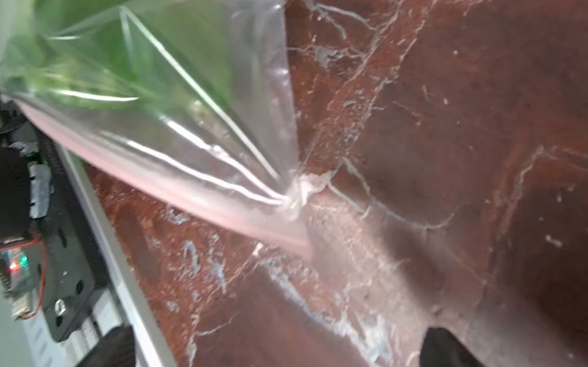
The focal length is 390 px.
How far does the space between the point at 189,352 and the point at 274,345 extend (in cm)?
5.7

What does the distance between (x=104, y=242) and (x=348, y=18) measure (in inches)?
7.89

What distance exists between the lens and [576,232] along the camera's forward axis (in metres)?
0.120

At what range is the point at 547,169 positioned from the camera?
0.401 feet

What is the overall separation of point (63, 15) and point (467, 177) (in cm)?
14.2

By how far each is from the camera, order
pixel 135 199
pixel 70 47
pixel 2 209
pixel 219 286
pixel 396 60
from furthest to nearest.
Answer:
pixel 2 209
pixel 135 199
pixel 219 286
pixel 396 60
pixel 70 47

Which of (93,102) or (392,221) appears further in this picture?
(392,221)

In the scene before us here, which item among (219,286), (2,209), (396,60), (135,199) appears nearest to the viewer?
(396,60)

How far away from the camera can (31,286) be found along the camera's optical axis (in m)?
0.286

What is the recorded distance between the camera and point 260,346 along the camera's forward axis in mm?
188

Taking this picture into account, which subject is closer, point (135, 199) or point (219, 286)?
point (219, 286)

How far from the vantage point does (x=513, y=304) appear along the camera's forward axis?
13.1cm

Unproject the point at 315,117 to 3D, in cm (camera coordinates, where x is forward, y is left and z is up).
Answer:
(16.3, -0.8, 2.7)

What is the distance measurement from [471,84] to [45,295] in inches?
11.62

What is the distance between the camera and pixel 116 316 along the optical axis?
0.247 metres

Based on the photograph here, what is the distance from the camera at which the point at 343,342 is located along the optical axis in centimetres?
16.4

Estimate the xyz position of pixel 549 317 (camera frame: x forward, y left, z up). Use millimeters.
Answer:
(126, -75, -36)

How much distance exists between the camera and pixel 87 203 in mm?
261

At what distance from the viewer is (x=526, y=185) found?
126mm

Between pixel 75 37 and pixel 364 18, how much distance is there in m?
0.105

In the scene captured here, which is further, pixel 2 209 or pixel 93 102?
pixel 2 209

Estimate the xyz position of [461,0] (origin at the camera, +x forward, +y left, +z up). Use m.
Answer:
(0.129, -0.057, 0.059)

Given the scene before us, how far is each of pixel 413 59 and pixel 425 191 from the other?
4.5 centimetres
